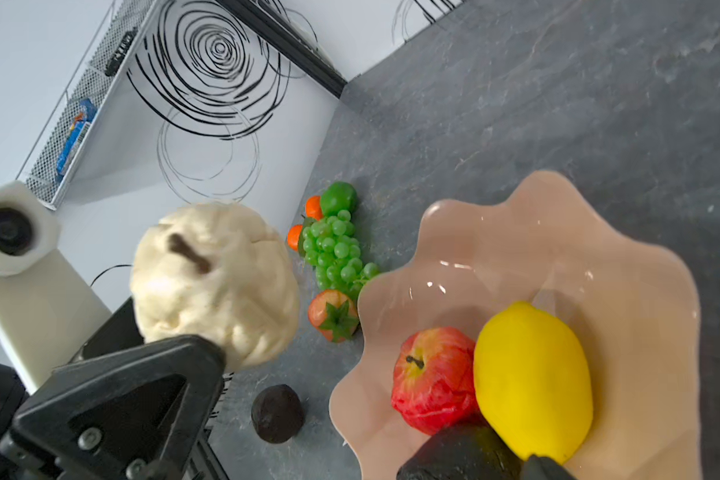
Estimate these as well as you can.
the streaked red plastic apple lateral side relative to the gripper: Right
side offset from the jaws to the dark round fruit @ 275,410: 8.1 cm left
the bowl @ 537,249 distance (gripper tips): 22.6 cm
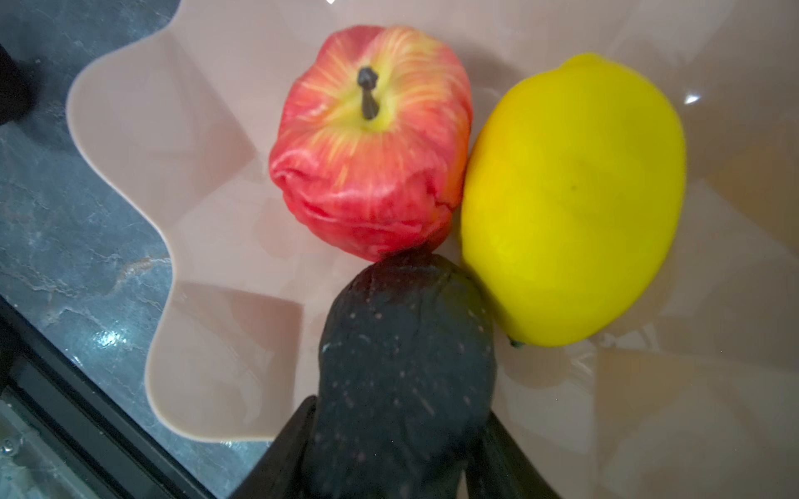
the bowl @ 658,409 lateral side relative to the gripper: Right
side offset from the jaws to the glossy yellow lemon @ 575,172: 4.8 cm right
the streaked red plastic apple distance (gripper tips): 7.5 cm
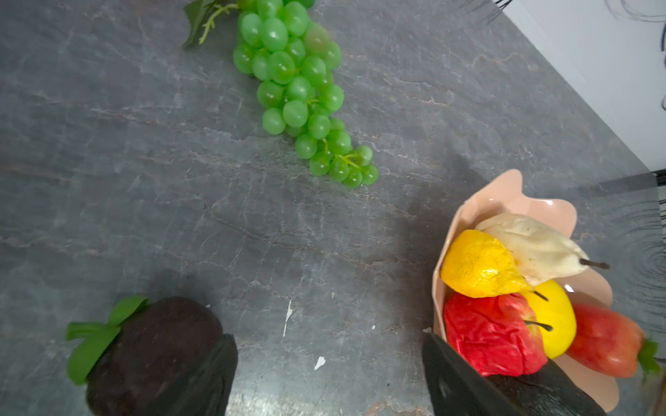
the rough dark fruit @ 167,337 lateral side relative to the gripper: Left
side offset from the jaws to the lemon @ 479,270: 11.4 cm right
